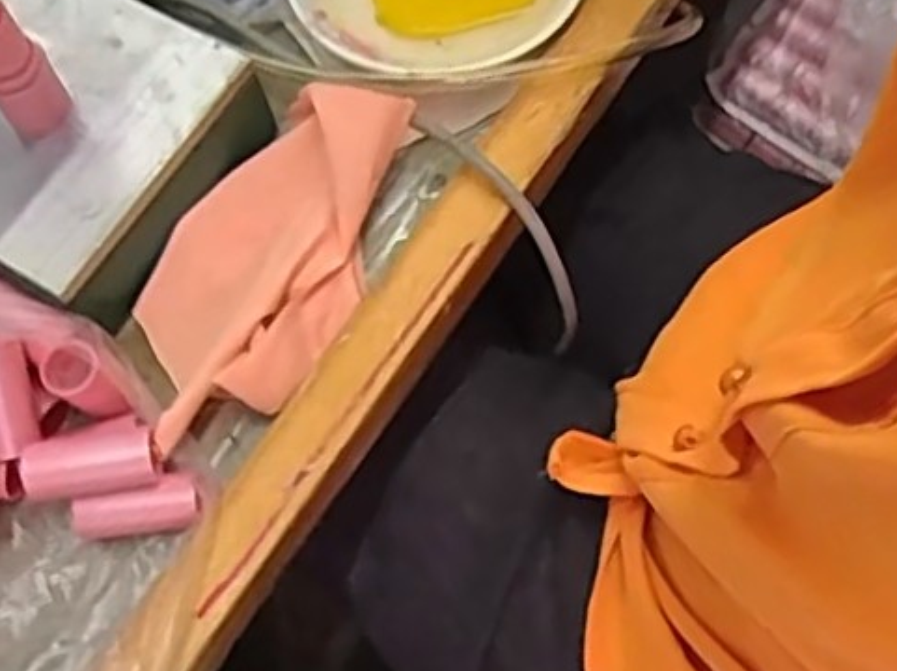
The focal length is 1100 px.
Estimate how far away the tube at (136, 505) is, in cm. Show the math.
Edges: (71, 515), (201, 498)
Physical size ≈ 4.8 cm
Apparent size = √((201 - 71)² + (515 - 498)²) = 131 px
Depth = focal length × physical size / apparent size = 1100 × 4.8 / 131 = 40.3 cm
